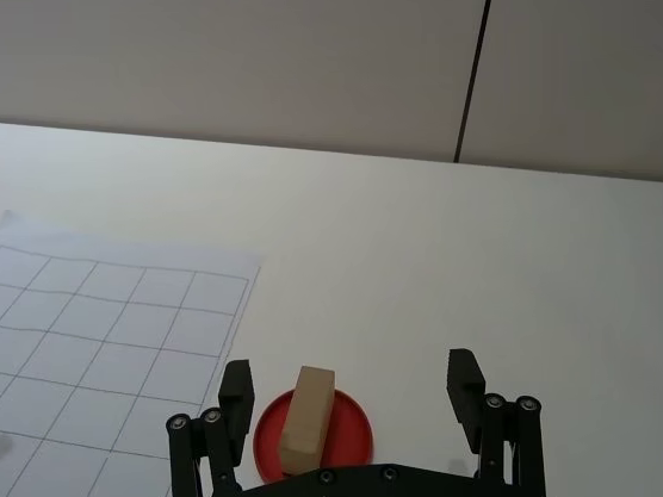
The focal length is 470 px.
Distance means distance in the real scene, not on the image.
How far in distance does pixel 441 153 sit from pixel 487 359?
8.66 inches

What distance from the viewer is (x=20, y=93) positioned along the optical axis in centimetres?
48.0

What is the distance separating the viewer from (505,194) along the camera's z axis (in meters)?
0.419

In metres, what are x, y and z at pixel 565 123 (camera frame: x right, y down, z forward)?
(0.209, -0.112, 0.415)

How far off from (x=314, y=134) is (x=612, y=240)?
0.283 metres

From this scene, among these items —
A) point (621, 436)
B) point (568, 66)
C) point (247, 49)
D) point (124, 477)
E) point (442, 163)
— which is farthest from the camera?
point (442, 163)

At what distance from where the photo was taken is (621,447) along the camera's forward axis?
0.274m

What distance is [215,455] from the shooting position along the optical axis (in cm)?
13.9

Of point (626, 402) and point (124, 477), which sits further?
point (626, 402)

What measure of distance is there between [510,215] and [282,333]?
223 millimetres

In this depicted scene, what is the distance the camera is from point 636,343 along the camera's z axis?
0.323 metres

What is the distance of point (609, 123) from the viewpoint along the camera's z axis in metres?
0.408

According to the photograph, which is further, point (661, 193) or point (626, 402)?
point (661, 193)

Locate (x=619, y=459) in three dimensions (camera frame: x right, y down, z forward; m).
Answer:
(0.167, 0.123, 0.269)

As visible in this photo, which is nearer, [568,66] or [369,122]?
[568,66]

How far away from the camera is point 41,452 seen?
26.2 cm

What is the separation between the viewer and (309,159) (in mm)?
454

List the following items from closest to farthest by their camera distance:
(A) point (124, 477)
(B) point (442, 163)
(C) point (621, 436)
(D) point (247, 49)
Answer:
(A) point (124, 477), (C) point (621, 436), (D) point (247, 49), (B) point (442, 163)

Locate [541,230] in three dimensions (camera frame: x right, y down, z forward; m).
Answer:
(0.177, -0.015, 0.391)

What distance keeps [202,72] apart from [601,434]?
425mm

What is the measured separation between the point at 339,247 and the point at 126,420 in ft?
0.633

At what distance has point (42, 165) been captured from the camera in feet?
1.452

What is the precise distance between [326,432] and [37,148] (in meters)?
0.408
